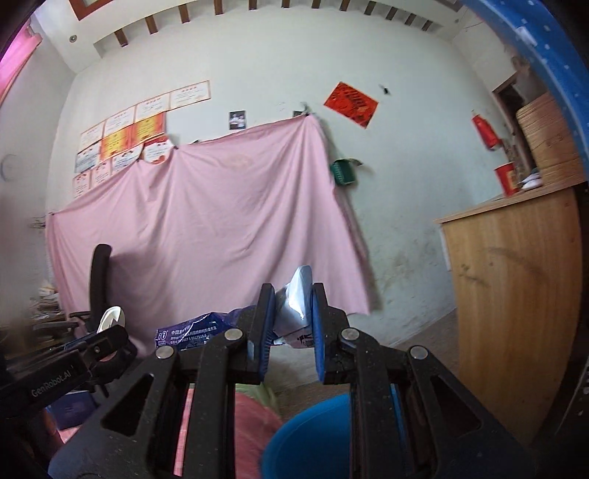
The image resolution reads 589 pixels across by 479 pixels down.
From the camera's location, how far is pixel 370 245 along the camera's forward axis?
3.899ft

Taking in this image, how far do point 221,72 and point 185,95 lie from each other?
0.31m

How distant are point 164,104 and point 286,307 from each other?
162.2cm

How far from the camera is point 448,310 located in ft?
3.95

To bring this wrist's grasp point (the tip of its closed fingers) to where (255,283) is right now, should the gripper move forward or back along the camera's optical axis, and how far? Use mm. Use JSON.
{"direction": "forward", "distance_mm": 906}

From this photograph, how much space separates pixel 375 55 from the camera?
1454 millimetres

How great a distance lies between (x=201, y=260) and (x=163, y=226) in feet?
0.92

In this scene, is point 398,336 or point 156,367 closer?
point 156,367

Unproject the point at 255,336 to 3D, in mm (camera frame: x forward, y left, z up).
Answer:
(76, 13, -37)

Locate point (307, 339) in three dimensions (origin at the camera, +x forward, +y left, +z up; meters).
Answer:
(0.103, -0.009, -0.051)

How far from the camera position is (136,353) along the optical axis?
768mm

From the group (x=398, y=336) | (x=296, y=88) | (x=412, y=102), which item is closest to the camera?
(x=398, y=336)

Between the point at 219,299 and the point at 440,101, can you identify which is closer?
the point at 219,299

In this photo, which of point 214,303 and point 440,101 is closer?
point 214,303

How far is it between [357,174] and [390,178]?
0.23m

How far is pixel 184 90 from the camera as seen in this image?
46.60 inches

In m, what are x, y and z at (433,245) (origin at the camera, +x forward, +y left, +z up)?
(1.244, -0.915, -0.069)

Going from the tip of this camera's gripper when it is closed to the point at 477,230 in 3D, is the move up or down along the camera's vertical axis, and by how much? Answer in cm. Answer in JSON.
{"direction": "up", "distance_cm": 4.6}

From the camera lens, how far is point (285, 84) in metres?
1.27

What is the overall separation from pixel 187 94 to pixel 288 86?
0.68m

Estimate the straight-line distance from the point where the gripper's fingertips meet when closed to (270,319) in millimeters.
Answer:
39

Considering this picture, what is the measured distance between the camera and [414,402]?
46 millimetres

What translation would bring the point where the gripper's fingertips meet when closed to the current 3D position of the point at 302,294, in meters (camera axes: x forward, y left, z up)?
(-0.021, -0.005, 0.007)

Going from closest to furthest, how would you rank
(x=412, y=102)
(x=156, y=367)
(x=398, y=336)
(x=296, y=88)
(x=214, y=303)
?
(x=156, y=367), (x=214, y=303), (x=398, y=336), (x=296, y=88), (x=412, y=102)

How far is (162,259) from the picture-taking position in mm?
1010

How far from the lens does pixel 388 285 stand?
1.17 meters

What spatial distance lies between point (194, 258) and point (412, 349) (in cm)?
110.0
